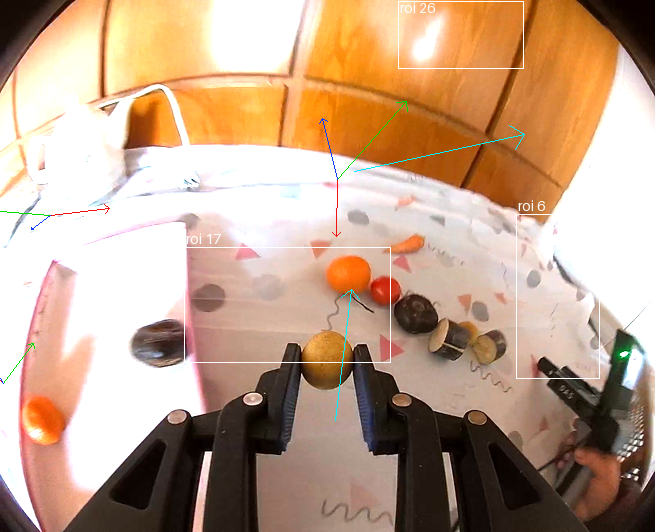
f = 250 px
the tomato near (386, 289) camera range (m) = 0.24
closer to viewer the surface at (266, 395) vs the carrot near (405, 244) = surface at (266, 395)
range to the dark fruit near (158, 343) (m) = 0.14
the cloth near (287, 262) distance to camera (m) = 0.25
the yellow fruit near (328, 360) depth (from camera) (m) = 0.10
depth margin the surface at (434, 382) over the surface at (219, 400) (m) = 0.05
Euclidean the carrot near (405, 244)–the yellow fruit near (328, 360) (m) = 0.24
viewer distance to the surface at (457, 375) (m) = 0.21
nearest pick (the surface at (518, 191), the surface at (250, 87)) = surface at (250, 87)
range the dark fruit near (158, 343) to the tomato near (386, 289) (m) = 0.20
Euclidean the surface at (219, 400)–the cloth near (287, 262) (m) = 0.15
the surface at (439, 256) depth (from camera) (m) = 0.33
